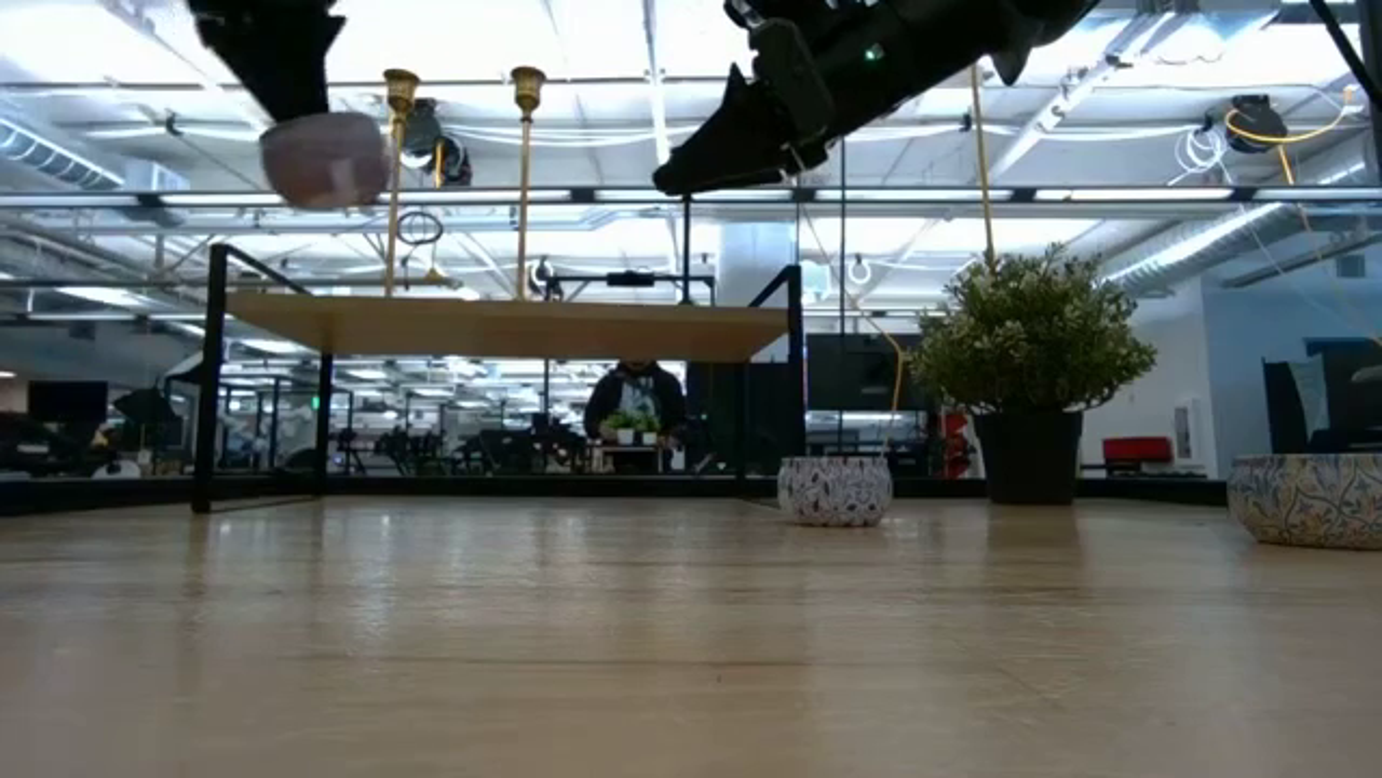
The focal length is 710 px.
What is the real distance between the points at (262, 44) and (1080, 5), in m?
0.438
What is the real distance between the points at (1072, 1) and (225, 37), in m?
0.433
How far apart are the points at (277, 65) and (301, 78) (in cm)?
1.2
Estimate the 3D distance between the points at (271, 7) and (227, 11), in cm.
5.1
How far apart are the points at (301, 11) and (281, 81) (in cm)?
3.9
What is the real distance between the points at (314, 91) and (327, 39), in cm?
2.8
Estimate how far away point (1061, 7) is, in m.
0.387
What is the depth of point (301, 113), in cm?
37.9
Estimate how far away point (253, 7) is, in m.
0.347
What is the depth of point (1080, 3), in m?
0.389
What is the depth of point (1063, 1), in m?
0.382
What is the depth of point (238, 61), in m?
0.349
